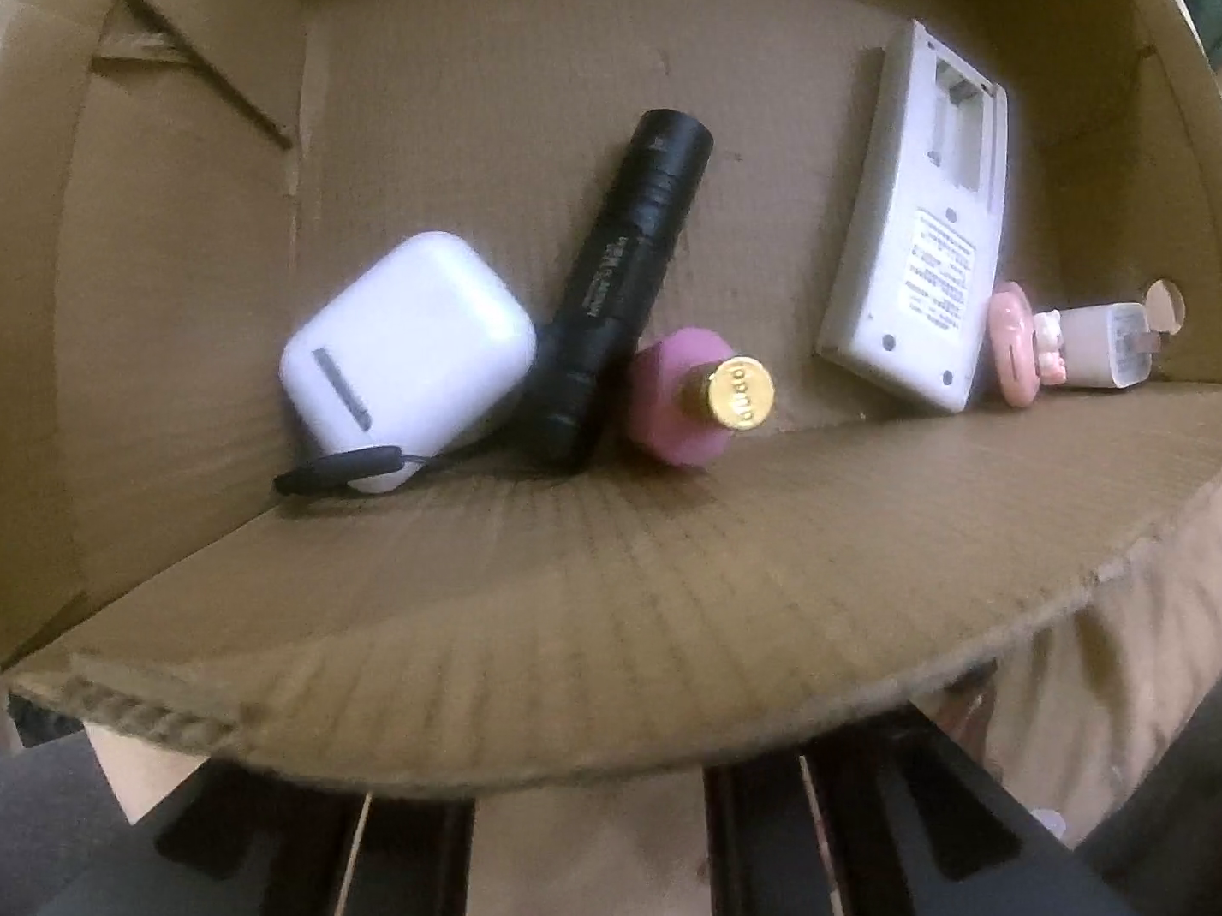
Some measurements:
[INFO] distance from camera to the black flashlight located at x=596, y=329 (centimetres): 11.0
[INFO] distance from camera to the cardboard box located at x=273, y=50 (centimetres): 10.0
[INFO] true width of the black flashlight located at x=596, y=329 (centimetres): 1.9
